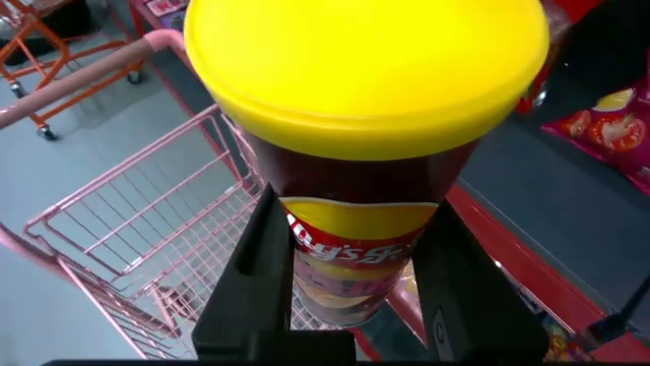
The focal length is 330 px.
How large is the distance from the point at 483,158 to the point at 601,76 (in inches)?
8.78

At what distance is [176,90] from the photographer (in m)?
1.725

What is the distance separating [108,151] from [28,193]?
367mm

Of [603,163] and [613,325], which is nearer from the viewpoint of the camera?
[613,325]

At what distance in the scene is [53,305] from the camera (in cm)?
118.3

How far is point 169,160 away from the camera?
5.065 ft

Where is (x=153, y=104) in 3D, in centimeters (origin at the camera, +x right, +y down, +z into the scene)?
(-88.4, -44.0, 171.5)

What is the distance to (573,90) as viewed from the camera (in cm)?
45.9

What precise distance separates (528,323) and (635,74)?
53.5cm

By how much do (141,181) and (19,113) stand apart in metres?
1.022

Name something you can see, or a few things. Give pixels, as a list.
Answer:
- yellow lid (366, 71)
- pink wire cart (132, 224)

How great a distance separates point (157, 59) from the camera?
1.850 meters

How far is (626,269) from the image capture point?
0.324 meters

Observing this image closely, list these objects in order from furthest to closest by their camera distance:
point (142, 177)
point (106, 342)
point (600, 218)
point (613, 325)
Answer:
point (142, 177)
point (106, 342)
point (600, 218)
point (613, 325)

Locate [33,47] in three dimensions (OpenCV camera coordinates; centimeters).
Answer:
(-156.0, -76.0, 177.1)

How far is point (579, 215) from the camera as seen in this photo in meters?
0.359

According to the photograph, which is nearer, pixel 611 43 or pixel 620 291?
pixel 620 291

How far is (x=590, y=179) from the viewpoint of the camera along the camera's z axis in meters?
0.387
